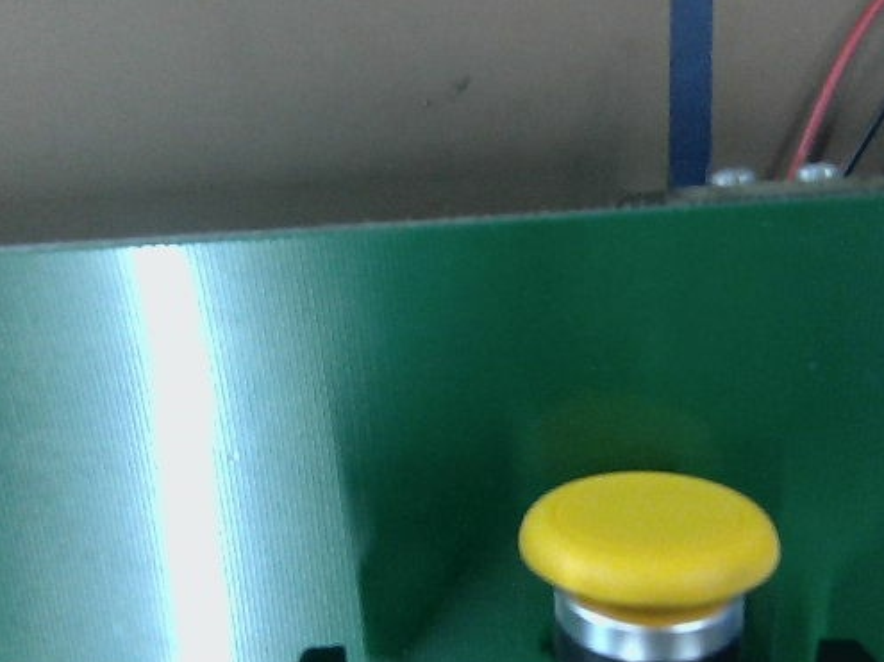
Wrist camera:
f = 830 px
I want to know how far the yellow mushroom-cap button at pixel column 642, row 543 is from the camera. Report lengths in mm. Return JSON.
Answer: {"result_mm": 127}
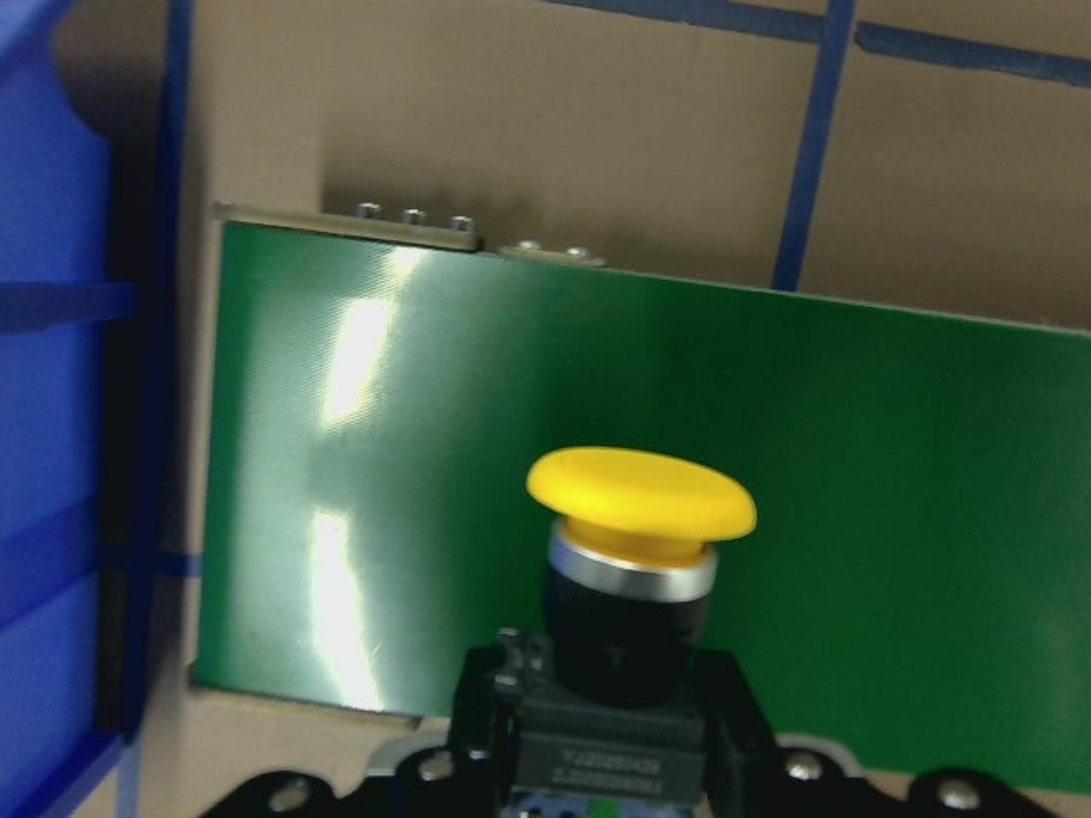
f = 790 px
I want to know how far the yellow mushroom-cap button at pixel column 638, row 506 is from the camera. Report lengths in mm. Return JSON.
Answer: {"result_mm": 136}
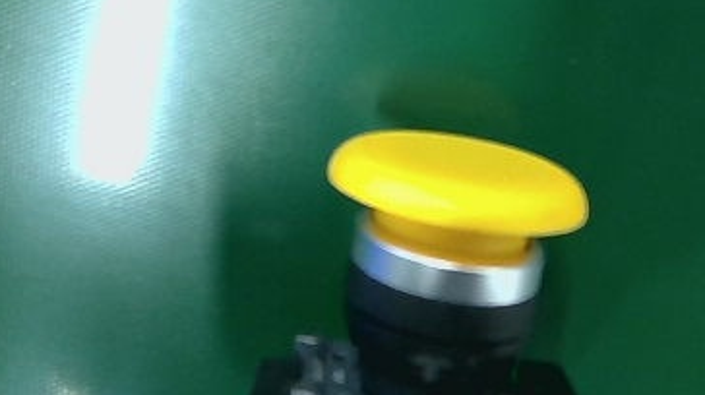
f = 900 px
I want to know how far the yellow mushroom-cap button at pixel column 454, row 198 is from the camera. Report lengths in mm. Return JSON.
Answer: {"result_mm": 134}
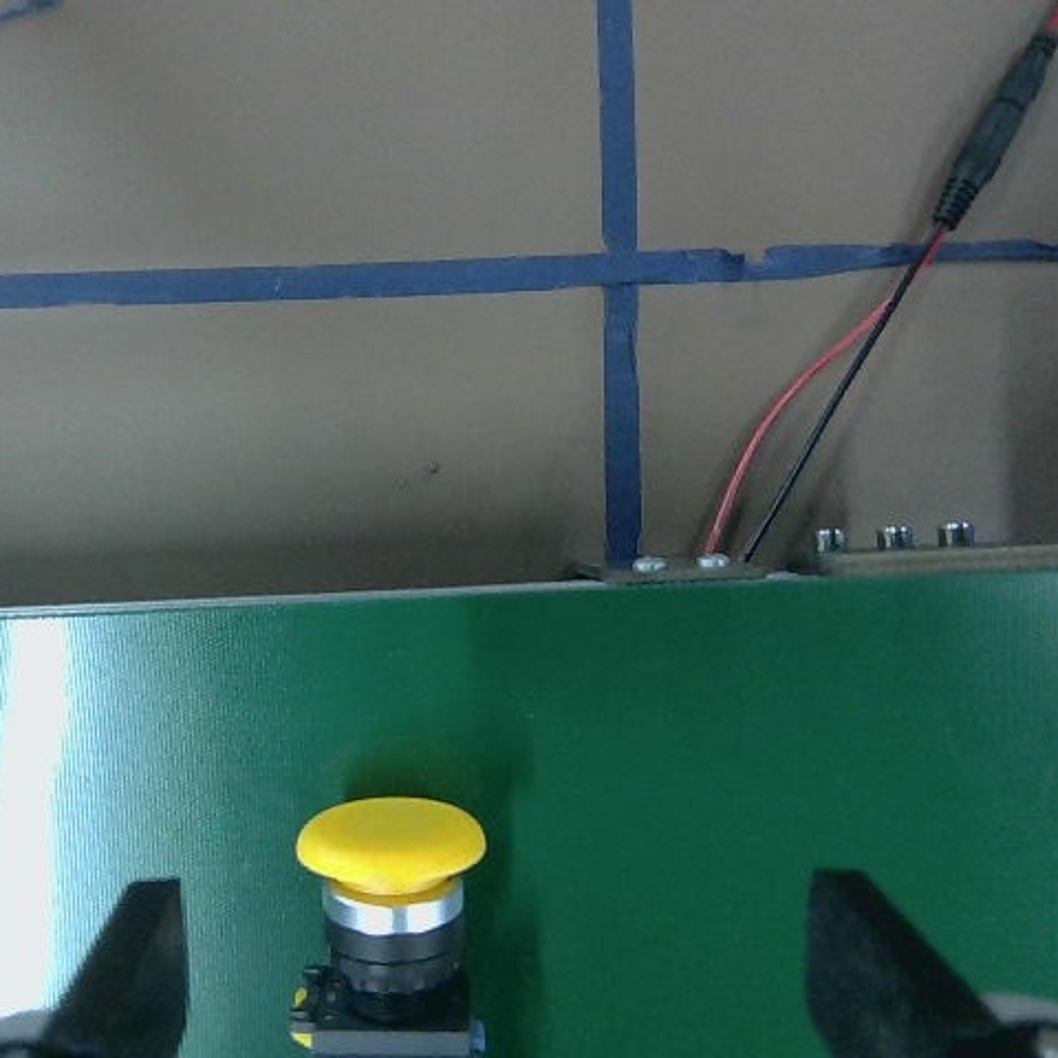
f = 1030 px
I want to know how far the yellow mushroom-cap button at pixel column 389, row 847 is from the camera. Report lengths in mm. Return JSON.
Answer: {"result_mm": 217}
